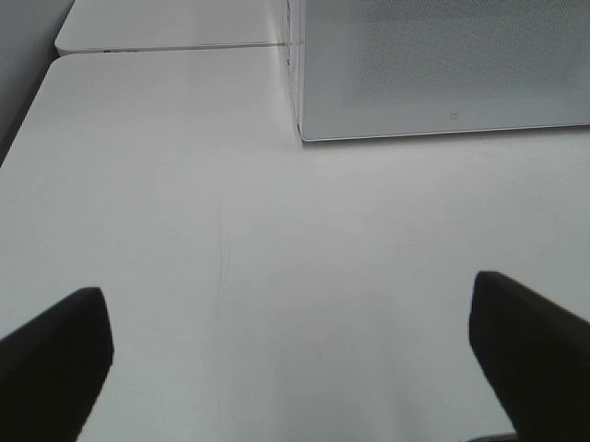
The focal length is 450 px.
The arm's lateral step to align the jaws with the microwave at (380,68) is 93 millimetres right.
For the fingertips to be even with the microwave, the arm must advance 372 millimetres.
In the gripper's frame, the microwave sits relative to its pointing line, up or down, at 34 millimetres up.
